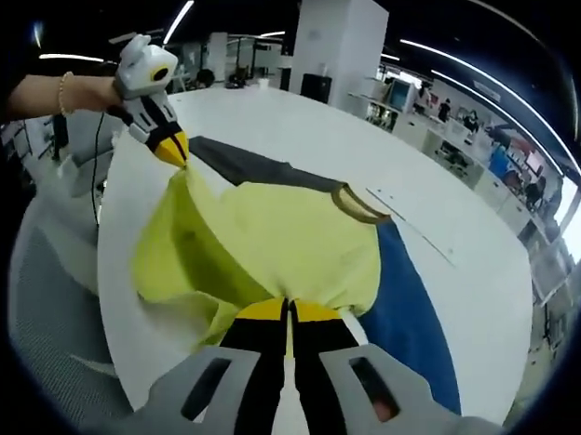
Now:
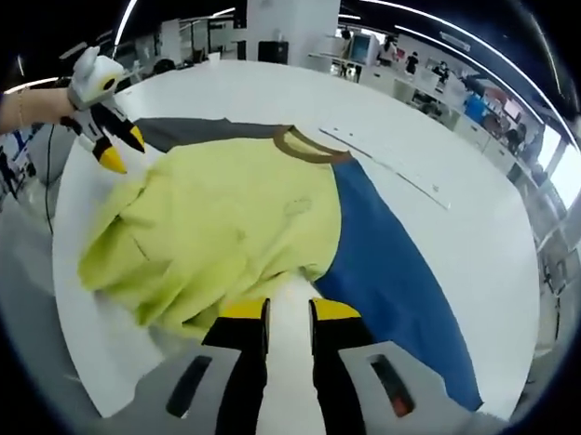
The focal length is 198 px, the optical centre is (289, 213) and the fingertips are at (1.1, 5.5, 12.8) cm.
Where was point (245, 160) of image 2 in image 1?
[309, 211]
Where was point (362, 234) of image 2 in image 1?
[394, 288]
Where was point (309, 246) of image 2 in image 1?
[357, 293]
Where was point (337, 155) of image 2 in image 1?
[381, 218]
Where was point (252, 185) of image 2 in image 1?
[316, 235]
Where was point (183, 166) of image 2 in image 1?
[254, 204]
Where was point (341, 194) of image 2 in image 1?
[381, 253]
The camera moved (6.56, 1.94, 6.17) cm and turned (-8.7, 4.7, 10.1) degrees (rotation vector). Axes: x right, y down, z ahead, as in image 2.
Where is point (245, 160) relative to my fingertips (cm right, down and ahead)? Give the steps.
In image 1: (309, 211)
Lens distortion: small
Corrected for the turn = (309, 211) rotated by (8.7, -4.7, -10.1) degrees = (290, 179)
Shift in x = 290 − 245 = 45 px
Pixels from centre = 290 − 289 = 1 px
Depth = (focal length × move right − pixels from centre × move ahead) / shift = (198 × 6.56 − 1 × 6.17) / 45 = (1298.88 − 6.17) / 45 = 1292.71 / 45 = 28.7 cm
Right of the camera ≈ -6.6 cm
Down from the camera ≈ -8.1 cm
From the fingertips = (right, down, depth) − fingertips = (-6.6, -8.1, 28.7) − (1.1, 5.5, 12.8) = (-7.7, -13.6, 15.9) cm
Is that point where the fingertips would close? no
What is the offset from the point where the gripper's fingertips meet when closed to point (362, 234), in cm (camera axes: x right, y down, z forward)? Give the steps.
In image 1: (394, 288)
Lens distortion: too large to triangulate
Estimated depth ≈ 21.2 cm
Right of the camera ≈ 8.3 cm
Down from the camera ≈ 2.4 cm
From the fingertips = (right, down, depth) − fingertips = (8.3, 2.4, 21.2) − (1.1, 5.5, 12.8) = (7.2, -3.1, 8.4) cm
Is that point where the fingertips would close? no
